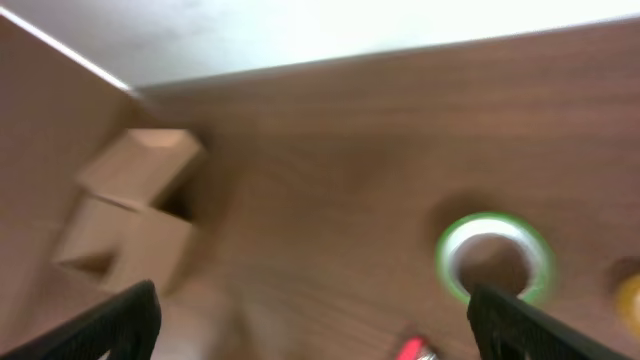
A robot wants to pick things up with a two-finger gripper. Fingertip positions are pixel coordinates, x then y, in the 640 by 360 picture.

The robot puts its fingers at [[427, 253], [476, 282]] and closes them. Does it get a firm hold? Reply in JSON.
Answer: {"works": false, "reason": "slips"}

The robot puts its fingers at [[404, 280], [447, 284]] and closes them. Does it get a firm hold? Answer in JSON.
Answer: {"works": false, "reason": "finger_hits_object"}

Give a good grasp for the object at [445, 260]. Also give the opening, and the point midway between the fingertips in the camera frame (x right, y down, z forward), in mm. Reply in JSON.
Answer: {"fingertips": [[509, 256], [550, 249]], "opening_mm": 35, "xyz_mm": [202, 70, 306]}

